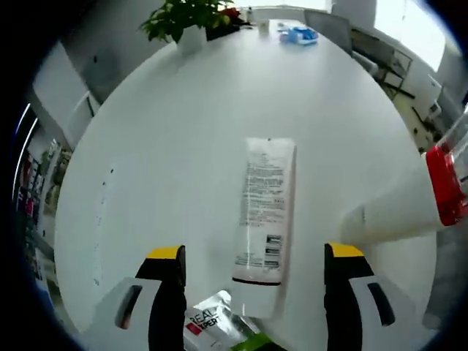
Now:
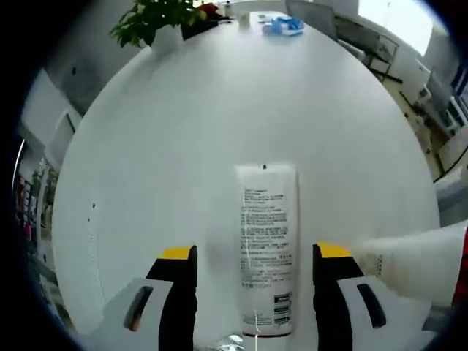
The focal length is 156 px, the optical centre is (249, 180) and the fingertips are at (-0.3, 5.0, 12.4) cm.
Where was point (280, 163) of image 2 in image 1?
[283, 138]
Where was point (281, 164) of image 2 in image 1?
[283, 138]
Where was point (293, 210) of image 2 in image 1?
[289, 168]
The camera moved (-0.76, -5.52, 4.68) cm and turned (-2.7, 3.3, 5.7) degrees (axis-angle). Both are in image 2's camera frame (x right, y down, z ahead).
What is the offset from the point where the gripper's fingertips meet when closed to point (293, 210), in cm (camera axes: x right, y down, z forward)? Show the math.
In image 1: (289, 168)
Lens distortion: small
Without the rotation = (289, 168) rotated by (2.7, -3.3, -5.7) degrees = (278, 157)
Shift in y = 157 - 210 = -53 px
Pixels from centre = 157 - 180 = -23 px
Depth = (focal length · move down - pixels from centre · move ahead) / shift = (156 · (-5.52) - (-23) · 4.68) / (-53) = (-861.12 - (-107.64)) / (-53) = -753.48 / (-53) = 14.2 cm
Right of the camera ≈ 4.2 cm
Down from the camera ≈ 2.8 cm
Offset = (right, down, depth) - fingertips = (4.2, 2.8, 14.2) - (-0.3, 5.0, 12.4) = (4.5, -2.2, 1.8) cm
Between the fingers? no
